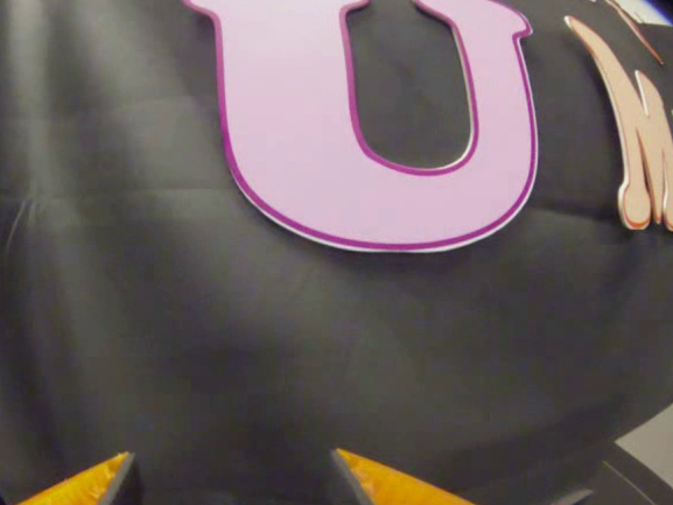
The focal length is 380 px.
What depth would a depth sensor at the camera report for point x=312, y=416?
Approximately 11.6 in.

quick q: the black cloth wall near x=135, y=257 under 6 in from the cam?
No.

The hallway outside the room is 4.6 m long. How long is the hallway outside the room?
4.6 m

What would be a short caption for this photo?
Cutout lettering on a dark backdrop

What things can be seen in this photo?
A large cutout letter, part of a tan cutout shape, a dark backing sheet and two orange gripper tips are in view.

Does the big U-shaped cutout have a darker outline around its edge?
Yes, it has a darker purple outline.

